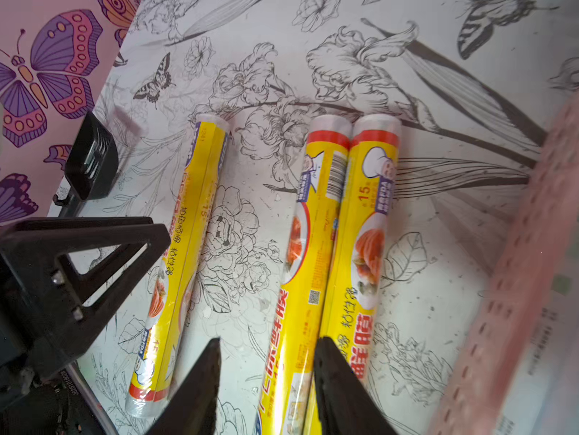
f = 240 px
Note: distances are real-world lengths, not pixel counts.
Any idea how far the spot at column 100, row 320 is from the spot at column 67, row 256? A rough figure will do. 0.04 m
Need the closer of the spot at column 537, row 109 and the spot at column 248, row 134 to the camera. the spot at column 537, row 109
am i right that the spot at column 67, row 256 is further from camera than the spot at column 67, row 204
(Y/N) N
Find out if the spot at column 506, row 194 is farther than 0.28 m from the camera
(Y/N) N
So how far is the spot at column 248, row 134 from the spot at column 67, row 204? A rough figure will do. 0.32 m
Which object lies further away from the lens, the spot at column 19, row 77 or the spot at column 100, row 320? the spot at column 19, row 77
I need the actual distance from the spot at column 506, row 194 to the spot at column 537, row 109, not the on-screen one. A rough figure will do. 0.07 m
